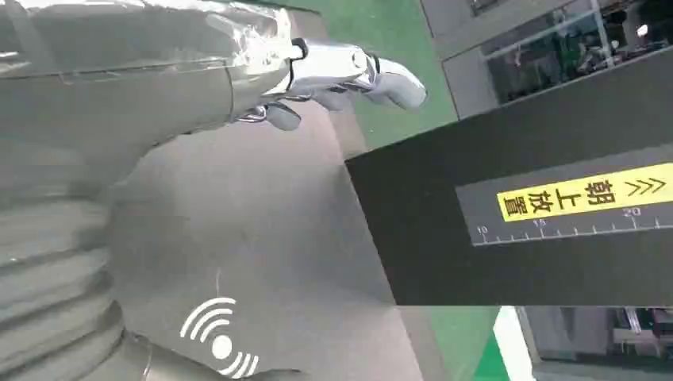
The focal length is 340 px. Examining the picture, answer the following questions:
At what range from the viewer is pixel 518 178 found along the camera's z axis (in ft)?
0.690

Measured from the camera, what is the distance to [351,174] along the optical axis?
0.296 m

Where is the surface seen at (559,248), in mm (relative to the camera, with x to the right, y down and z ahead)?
(133, 34, 207)

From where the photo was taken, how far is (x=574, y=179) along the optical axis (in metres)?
0.192

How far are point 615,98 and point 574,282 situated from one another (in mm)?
110

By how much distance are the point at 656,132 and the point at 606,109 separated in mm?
24

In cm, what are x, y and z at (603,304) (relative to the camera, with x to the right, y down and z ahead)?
(15.6, 6.7, 20.1)

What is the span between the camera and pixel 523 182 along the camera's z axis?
209mm

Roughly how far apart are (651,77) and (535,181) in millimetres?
72

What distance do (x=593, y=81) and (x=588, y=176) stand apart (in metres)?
0.051

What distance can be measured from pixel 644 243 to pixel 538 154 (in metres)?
0.071

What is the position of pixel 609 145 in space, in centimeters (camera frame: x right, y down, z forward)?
(14.2, -2.5, 17.9)

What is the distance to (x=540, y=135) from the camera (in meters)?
0.197

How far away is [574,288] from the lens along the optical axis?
0.683 ft

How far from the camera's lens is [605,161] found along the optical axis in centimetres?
18.1

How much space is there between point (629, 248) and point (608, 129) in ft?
0.221

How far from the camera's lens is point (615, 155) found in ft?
0.583

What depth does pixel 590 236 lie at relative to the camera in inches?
7.68
